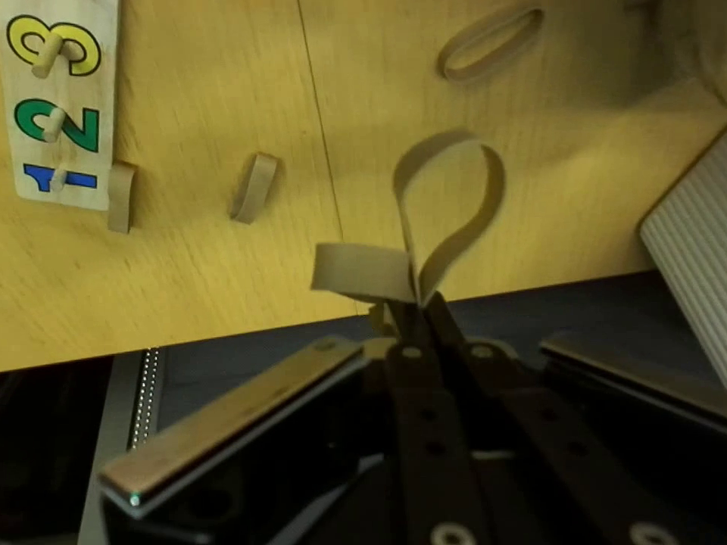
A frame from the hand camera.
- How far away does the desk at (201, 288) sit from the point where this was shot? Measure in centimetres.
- 41.0 cm
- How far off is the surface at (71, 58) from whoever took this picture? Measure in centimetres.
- 25.8 cm
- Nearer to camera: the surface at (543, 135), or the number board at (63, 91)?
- the number board at (63, 91)
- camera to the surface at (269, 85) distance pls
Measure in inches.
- 11.5 in
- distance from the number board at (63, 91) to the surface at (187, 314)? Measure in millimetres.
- 205 mm
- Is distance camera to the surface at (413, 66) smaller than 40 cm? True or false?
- true
